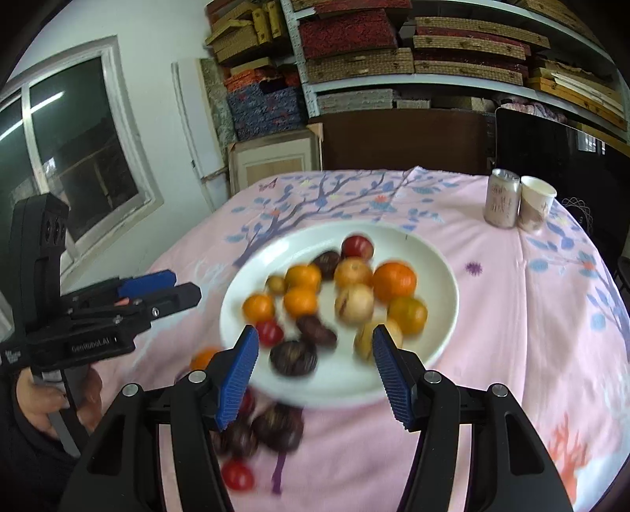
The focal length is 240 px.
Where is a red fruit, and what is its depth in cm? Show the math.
Location: (355, 246)
Endpoints: (341, 244), (373, 248)
Apparent span = √((373 - 341)² + (248 - 244)²) = 32 px
Actual span ≈ 4.0 cm
Distance = focal length · actual span / apparent span = 240 · 4.0 / 32 = 30.0 cm
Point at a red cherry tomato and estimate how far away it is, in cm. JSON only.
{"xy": [270, 333], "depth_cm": 22.7}
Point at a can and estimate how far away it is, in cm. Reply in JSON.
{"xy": [502, 196], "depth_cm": 29.6}
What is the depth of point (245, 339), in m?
0.10
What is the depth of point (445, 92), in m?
0.83
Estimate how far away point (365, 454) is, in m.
0.15
